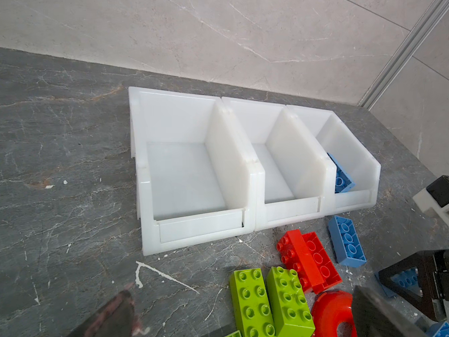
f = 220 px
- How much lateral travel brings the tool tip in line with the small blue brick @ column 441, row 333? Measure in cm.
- right by 24.0 cm
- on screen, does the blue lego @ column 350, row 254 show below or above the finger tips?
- above
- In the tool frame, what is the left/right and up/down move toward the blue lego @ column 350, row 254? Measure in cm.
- right by 14.4 cm, down by 13.4 cm
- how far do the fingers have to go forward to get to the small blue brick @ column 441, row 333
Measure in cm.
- 10.1 cm
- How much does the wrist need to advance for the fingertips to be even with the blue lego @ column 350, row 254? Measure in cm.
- 16.5 cm
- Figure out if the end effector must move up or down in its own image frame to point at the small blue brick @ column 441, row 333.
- down
